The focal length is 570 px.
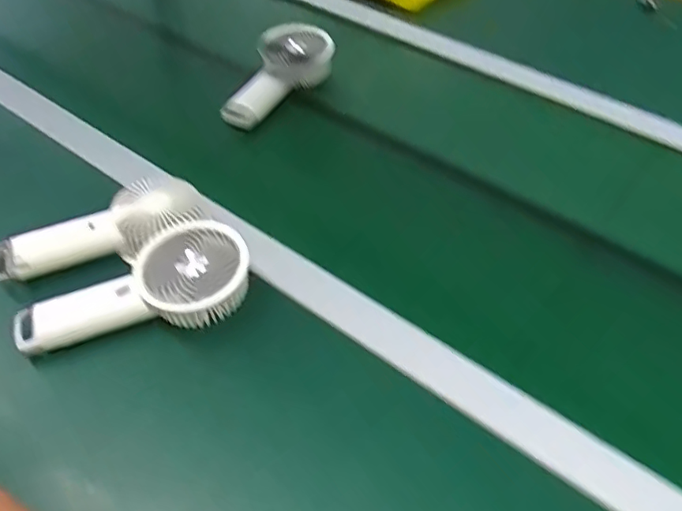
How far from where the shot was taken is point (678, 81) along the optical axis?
89.0 cm

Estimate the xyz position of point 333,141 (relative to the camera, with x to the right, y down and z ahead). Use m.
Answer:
(-0.009, -0.142, 0.704)

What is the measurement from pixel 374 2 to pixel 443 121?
10.68 inches

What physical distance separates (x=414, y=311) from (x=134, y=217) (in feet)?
1.443

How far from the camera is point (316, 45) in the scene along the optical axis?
70.4 cm

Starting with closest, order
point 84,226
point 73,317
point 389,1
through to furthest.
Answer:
1. point 73,317
2. point 84,226
3. point 389,1

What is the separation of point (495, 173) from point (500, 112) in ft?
0.285

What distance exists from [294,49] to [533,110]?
35.5 centimetres

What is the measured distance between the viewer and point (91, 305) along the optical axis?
1.429 feet

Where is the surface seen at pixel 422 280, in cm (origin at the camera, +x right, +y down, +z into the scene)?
(11.4, 3.5, 78.9)

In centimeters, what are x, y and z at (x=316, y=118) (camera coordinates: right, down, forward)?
(-3.0, -16.8, 69.4)

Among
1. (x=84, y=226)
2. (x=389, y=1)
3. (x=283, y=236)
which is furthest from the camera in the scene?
(x=389, y=1)

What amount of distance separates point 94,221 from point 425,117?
45.9 cm

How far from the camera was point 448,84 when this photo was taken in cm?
78.4

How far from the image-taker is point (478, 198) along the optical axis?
32.26 inches

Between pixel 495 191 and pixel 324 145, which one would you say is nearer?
pixel 324 145

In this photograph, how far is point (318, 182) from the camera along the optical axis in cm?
68.5

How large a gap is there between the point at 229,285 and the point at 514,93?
1.806ft

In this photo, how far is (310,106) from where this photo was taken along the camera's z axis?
2.266ft

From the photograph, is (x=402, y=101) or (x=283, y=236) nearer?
(x=283, y=236)

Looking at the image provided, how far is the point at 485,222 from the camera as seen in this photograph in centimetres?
84.4

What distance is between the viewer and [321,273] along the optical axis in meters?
0.512

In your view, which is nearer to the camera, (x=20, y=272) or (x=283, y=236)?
(x=20, y=272)
